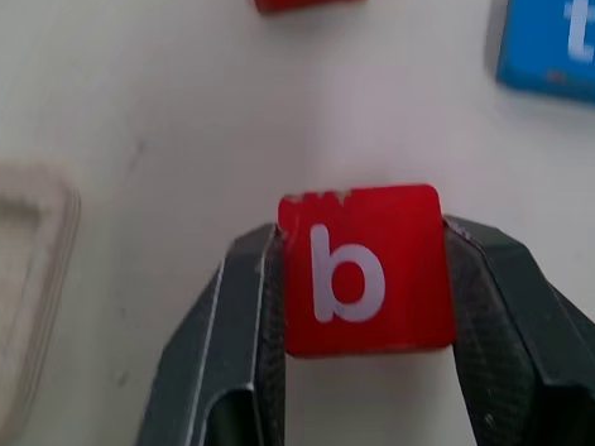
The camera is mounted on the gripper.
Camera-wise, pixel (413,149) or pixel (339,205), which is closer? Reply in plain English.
Looks like pixel (339,205).
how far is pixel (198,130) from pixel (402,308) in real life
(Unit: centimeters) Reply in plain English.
6.6 centimetres
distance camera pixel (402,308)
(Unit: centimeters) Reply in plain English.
Looks like 8.9 centimetres.
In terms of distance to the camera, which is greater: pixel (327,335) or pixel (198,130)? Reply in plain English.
Pixel (198,130), I'd say.
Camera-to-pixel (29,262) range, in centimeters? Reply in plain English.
The depth is 11.3 centimetres.
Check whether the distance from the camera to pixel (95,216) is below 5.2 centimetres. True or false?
False
